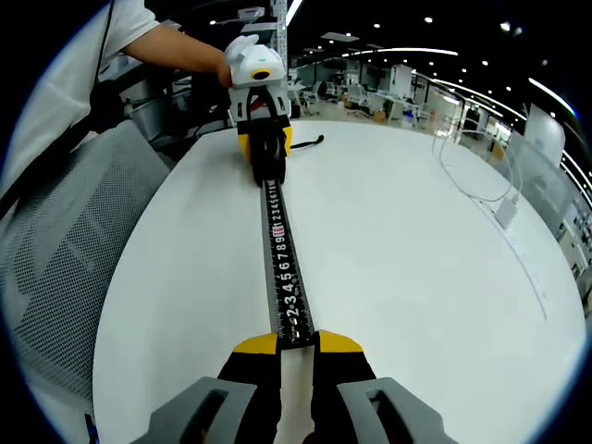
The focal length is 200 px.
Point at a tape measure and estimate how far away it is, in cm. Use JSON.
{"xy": [294, 324], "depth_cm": 12.0}
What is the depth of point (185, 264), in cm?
16.7
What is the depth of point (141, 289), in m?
0.142
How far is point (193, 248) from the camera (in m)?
0.181
